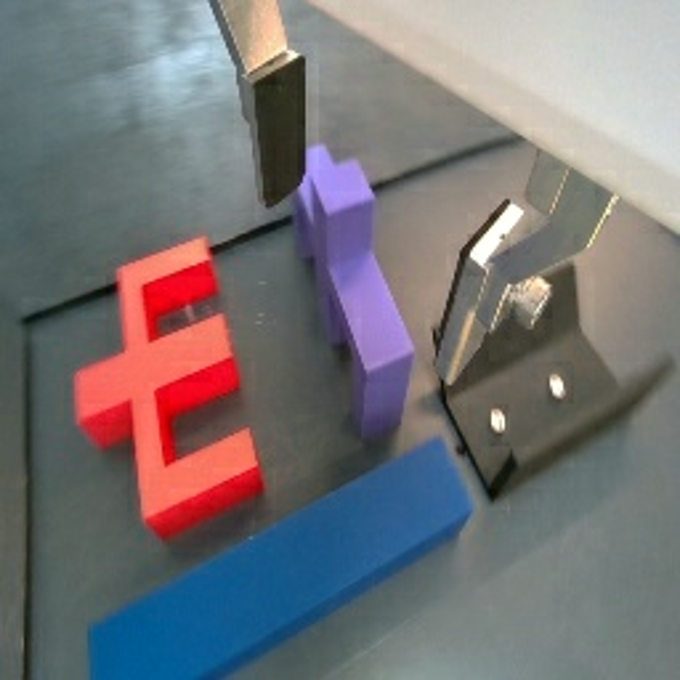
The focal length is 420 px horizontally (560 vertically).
Operator: Let me know the depth of the spot at [548, 652]. I need it in cm.
Robot: 22.8 cm
Operator: How much distance separates the camera from the spot at [641, 272]? I need it in cm.
Robot: 34.9 cm
Operator: Camera distance of the spot at [561, 479]? I need it in cm.
Robot: 27.1 cm
